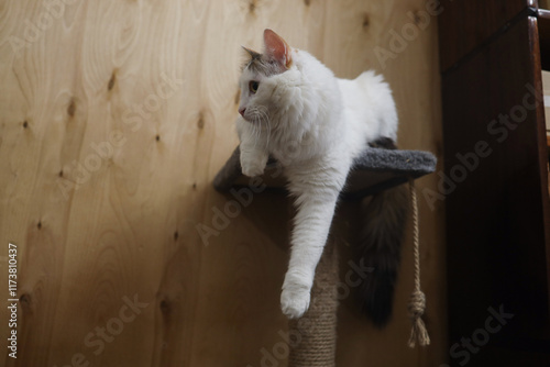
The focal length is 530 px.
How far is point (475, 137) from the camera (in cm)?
108.2
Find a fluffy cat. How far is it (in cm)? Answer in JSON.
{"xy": [320, 162], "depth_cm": 84.2}
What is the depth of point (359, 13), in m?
1.233
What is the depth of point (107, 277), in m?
1.009
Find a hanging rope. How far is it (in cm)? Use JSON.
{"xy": [418, 293], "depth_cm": 87.2}
